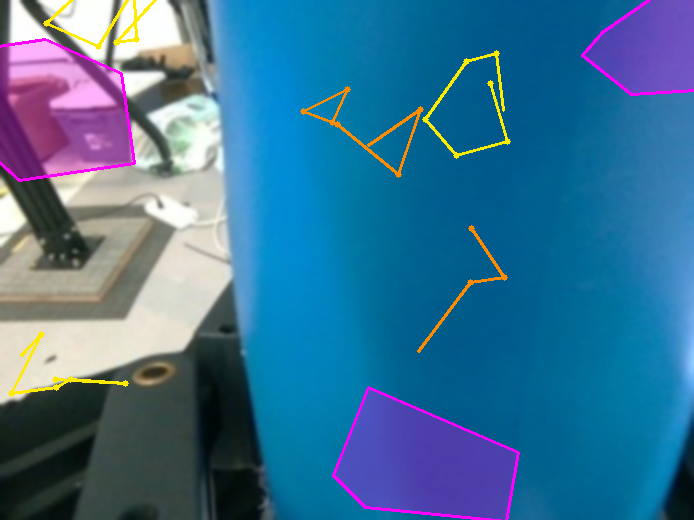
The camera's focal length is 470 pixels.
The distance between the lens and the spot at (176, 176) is 2.08 m.
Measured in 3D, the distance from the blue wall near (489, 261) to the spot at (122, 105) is 2.20 m.
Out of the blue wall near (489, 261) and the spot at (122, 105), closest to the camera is the blue wall near (489, 261).
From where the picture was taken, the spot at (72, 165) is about 2.25 m away.
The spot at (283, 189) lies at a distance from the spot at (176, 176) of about 2.19 m.
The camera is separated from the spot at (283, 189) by 0.05 m.
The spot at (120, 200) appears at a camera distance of 1.93 m.
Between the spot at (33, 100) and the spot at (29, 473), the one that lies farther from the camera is the spot at (33, 100).
